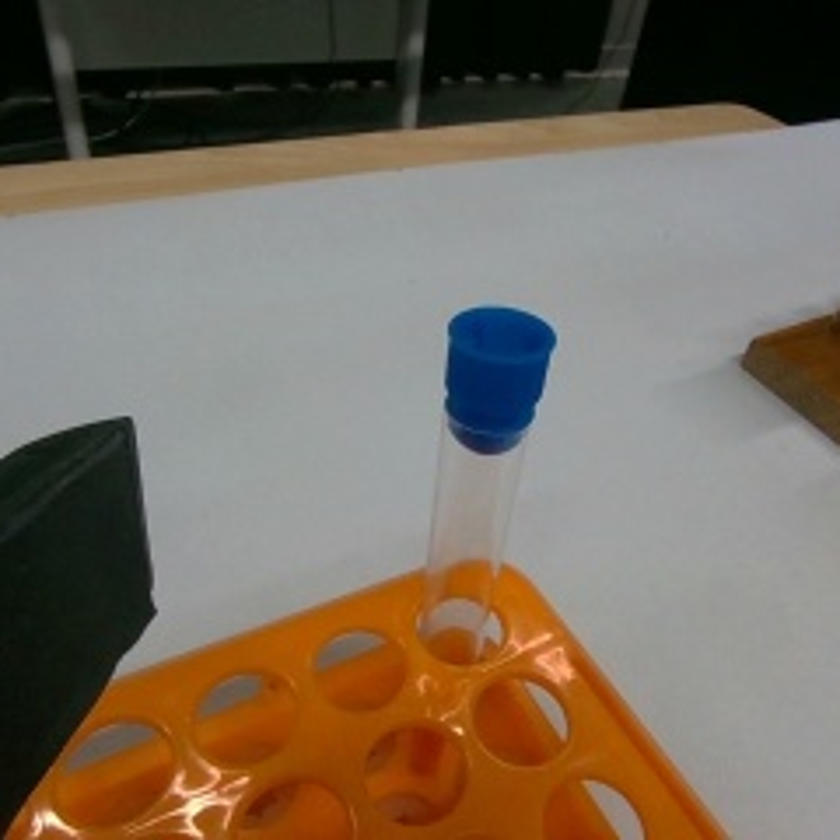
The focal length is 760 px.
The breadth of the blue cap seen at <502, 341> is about 0.015 m.
